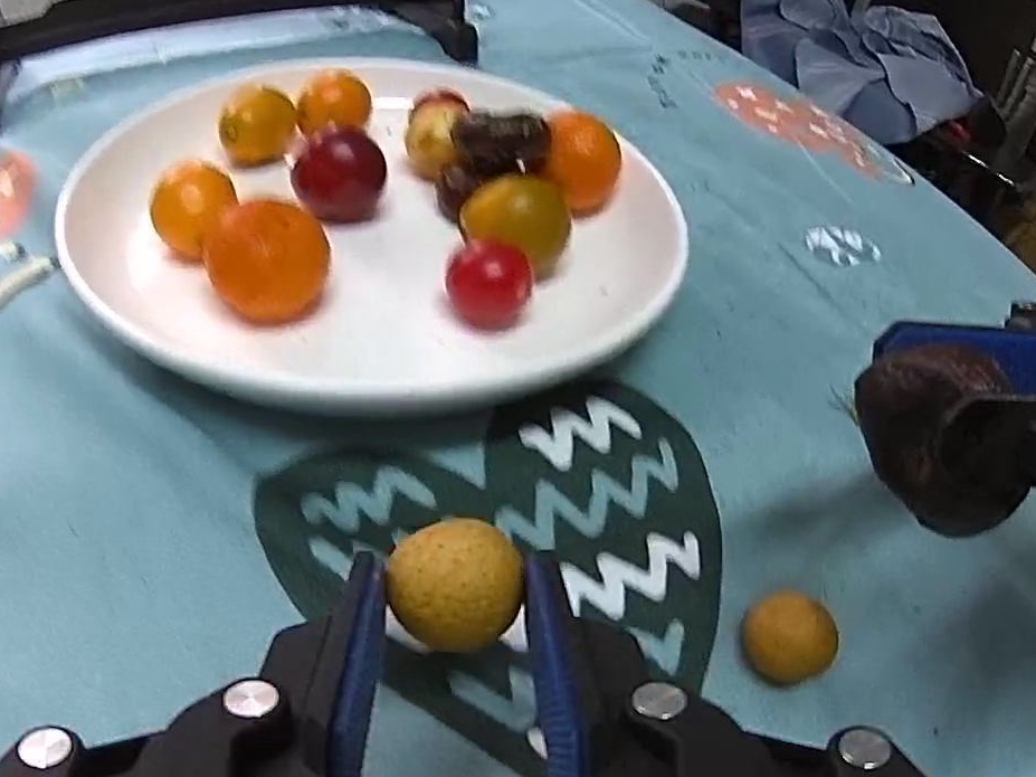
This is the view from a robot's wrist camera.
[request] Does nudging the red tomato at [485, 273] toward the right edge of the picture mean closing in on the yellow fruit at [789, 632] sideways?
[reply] Yes
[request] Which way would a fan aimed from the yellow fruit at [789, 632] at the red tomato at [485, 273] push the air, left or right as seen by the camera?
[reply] Left
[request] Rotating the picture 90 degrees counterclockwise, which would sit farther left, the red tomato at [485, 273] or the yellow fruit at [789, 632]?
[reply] The red tomato
